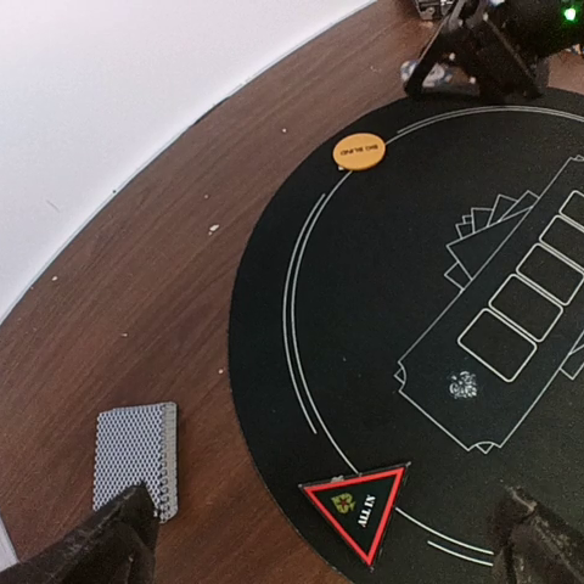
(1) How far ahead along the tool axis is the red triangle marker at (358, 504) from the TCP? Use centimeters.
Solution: ~8.8 cm.
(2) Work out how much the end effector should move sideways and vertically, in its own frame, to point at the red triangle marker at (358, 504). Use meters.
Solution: Right by 0.021 m and down by 0.108 m.
